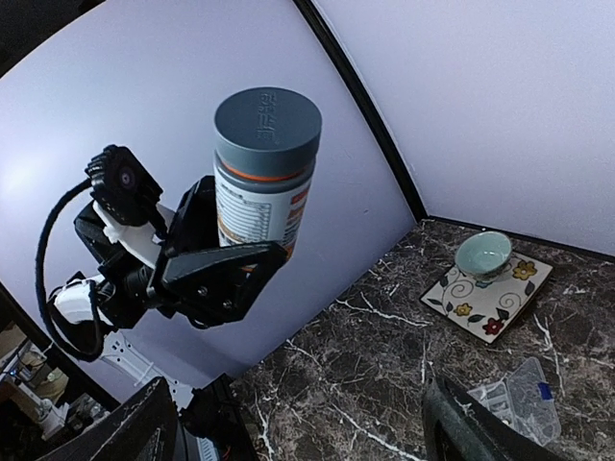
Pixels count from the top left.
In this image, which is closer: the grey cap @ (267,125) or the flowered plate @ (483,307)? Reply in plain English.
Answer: Of the grey cap @ (267,125) and the flowered plate @ (483,307), the camera is closer to the grey cap.
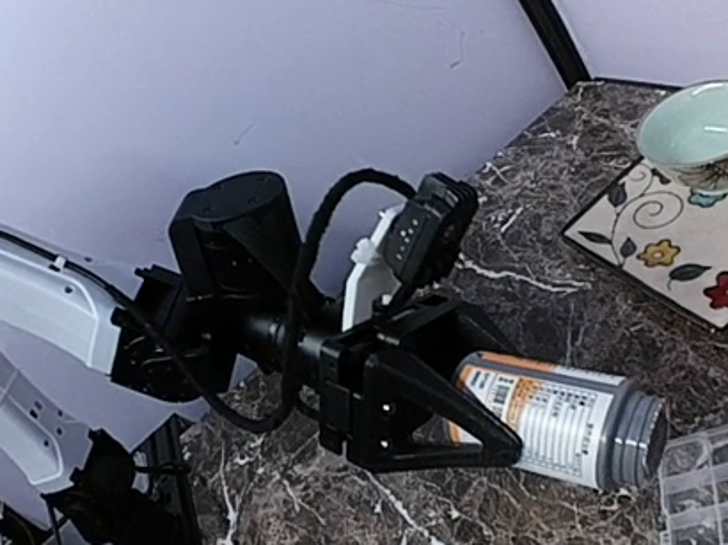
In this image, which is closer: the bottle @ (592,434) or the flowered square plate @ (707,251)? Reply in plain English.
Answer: Of the bottle @ (592,434) and the flowered square plate @ (707,251), the camera is closer to the bottle.
